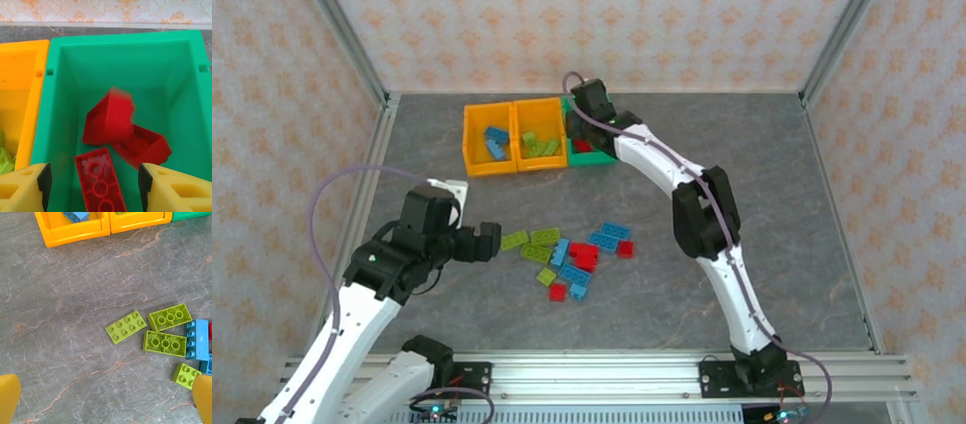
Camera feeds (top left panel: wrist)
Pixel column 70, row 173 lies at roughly 6.5 in from the camera.
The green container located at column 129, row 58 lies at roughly 6.2 in from the camera.
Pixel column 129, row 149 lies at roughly 6.4 in from the camera.
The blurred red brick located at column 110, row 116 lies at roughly 5.7 in from the camera.
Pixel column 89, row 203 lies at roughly 6.0 in from the camera.
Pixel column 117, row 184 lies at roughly 6.1 in from the camera.
